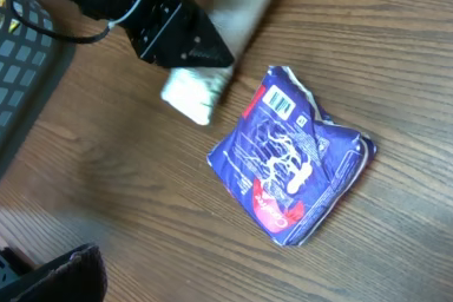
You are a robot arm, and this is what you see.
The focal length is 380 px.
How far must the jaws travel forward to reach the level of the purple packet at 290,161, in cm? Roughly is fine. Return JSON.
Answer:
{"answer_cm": 23}
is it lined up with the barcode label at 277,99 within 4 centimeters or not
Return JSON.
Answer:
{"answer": false}
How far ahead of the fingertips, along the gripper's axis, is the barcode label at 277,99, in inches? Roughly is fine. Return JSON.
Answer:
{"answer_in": 10}
